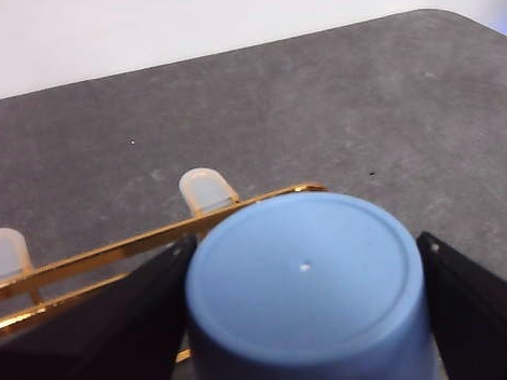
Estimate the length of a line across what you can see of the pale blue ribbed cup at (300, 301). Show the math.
Actual size ≈ 5.0 cm
Opposite edges: (187, 301), (424, 301)
Size in pixels = 424 − 187 = 237 px
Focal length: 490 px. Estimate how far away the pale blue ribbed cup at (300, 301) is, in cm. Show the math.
Depth = focal length × actual size ÷ size in pixels = 490 × 5.0 ÷ 237 = 10.3 cm
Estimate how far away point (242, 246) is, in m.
0.115
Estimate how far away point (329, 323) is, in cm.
9.7
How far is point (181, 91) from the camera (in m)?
0.558
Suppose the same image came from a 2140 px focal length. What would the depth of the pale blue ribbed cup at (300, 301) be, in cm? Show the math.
Depth = focal length × actual size ÷ size in pixels = 2140 × 5.0 ÷ 237 = 45.1 cm
